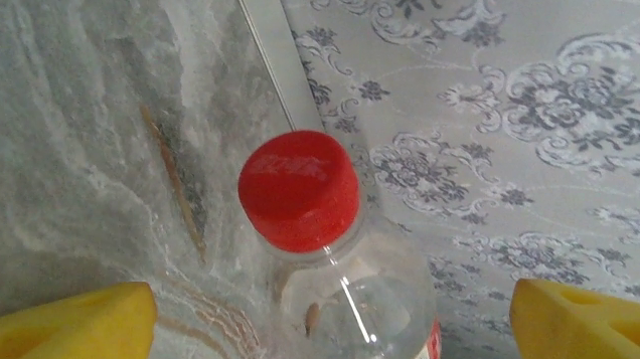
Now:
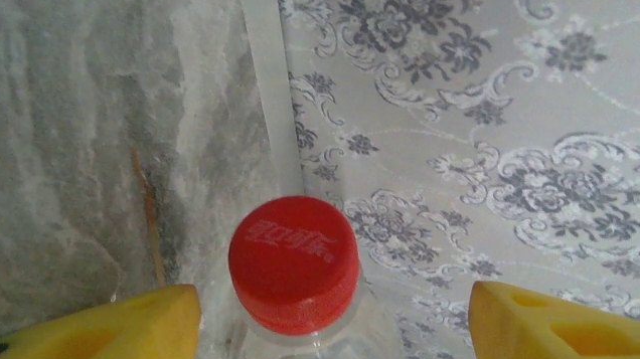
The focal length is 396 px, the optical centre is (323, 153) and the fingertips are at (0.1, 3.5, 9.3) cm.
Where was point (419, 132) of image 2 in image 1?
[423, 67]
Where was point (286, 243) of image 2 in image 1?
[285, 170]
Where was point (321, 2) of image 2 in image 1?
out of view
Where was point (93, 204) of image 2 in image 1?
[114, 152]
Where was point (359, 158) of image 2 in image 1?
[374, 104]
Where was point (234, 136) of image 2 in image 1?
[238, 89]
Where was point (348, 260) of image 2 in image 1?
[341, 178]
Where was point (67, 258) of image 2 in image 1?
[102, 199]
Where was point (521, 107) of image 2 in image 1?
[516, 21]
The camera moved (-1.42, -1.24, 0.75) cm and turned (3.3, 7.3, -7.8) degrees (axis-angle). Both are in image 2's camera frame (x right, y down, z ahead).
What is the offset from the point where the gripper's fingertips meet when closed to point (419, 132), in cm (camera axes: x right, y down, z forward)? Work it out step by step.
Same point in image 1: (423, 67)
Lens distortion: small
With the camera's turn undone = (423, 67) rotated by (-3.3, -7.3, 7.8) degrees = (379, 103)
Parallax in x = 379 - 419 = -40 px
Pixels from centre = 379 - 323 = 56 px
Depth = (focal length · move right - pixels from centre · move ahead) / parallax = (396 · (-1.42) - 56 · 0.75) / (-40) = (-562.32 - 42) / (-40) = -604.32 / (-40) = 15.1 cm
Right of the camera = (x - centre x) · depth / focal length = (419 - 323) · 15.1 / 396 = 3.7 cm
Down from the camera = (y - centre y) · depth / focal length = (132 - 153) · 15.1 / 396 = -0.8 cm
From the fingertips = (right, down, depth) - fingertips = (3.7, -0.8, 15.1) - (0.1, 3.5, 9.3) = (3.6, -4.3, 5.8) cm
Between the fingers? no
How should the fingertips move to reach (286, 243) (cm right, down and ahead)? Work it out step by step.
Same point in image 1: (285, 170)
Lens distortion: small
With the camera's turn undone = (285, 170) rotated by (-3.3, -7.3, 7.8) degrees = (229, 185)
Parallax in y = 185 - 243 = -58 px
Pixels from centre = 185 - 153 = 32 px
Depth = (focal length · move down - pixels from centre · move ahead) / parallax = (396 · (-1.24) - 32 · 0.75) / (-58) = (-491.04 - 24) / (-58) = -515.04 / (-58) = 8.9 cm
Right of the camera = (x - centre x) · depth / focal length = (286 - 323) · 8.9 / 396 = -0.8 cm
Down from the camera = (y - centre y) · depth / focal length = (243 - 153) · 8.9 / 396 = 2.0 cm
From the fingertips = (right, down, depth) - fingertips = (-0.8, 2.0, 8.9) - (0.1, 3.5, 9.3) = (-0.9, -1.5, -0.4) cm
Between the fingers? maybe
